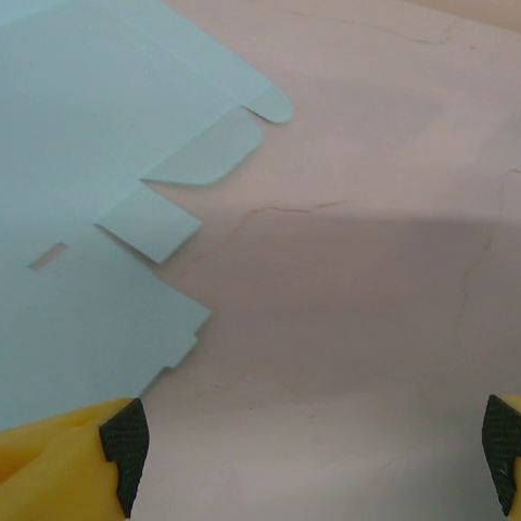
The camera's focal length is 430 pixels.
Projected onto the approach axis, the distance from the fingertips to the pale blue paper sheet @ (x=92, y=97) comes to 22.1 cm.
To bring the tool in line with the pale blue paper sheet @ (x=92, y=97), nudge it left.
